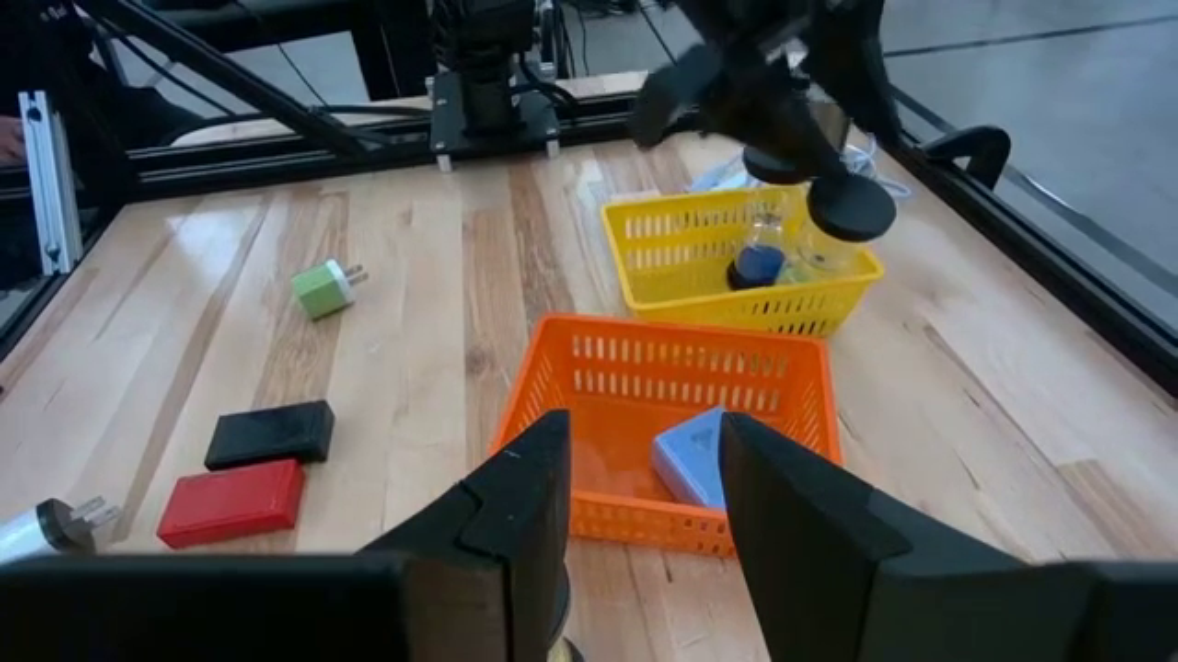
Starting at the middle of the photo, does the path to the green charger head towards or away from the left border? Answer: towards
Trimming one side off the image so that the green charger stays in, which side goes, the right or left? Answer: right
